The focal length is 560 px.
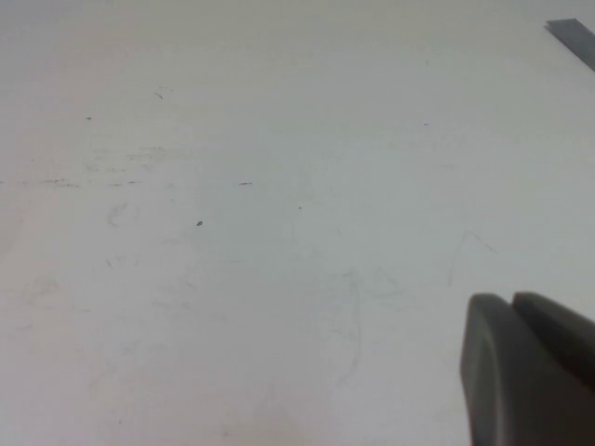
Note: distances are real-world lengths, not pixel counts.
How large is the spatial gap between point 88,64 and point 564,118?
1.406ft

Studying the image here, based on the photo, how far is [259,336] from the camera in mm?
300

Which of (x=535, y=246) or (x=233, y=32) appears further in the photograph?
(x=233, y=32)

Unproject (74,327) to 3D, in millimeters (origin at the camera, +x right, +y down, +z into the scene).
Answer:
(-119, 50, 307)

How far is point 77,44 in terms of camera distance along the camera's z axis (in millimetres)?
582

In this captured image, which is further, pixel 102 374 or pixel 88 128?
pixel 88 128

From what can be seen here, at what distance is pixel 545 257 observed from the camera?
0.341 metres

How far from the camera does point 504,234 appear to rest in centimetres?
35.7

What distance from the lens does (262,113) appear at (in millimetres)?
470

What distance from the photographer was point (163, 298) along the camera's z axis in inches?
12.59

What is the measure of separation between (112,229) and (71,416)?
0.133 metres

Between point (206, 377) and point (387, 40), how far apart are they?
0.420 metres

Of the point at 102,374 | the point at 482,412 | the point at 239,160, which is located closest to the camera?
the point at 482,412

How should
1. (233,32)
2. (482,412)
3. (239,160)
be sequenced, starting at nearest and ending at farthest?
(482,412) < (239,160) < (233,32)

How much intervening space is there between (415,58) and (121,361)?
40.0 cm

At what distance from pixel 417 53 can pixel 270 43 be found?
0.484 ft

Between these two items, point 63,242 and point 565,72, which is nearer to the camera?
point 63,242

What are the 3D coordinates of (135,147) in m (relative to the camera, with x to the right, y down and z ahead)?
(-0.123, -0.067, 0.434)

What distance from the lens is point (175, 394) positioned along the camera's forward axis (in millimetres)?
274

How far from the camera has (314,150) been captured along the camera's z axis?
16.86 inches

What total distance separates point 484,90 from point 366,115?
113mm

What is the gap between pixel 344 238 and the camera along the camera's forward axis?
1.167ft

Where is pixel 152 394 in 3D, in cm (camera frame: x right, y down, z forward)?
(-6.9, 7.7, 27.4)
